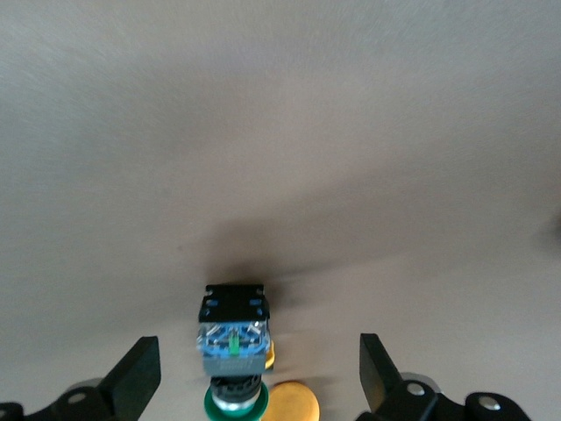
Prompt: Looking through the wrist camera, do I go up or down to face the yellow-capped button at <293, 402> head-on? Return JSON.
Response: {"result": "down"}

Prompt: Along the gripper's pointing direction, would the yellow-capped button at <293, 402> lie beyond a 20 millimeters advance? Return JSON.
Response: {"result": true}

Prompt: Whether the yellow-capped button at <293, 402> is to the gripper's right. Return JSON.
Response: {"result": true}

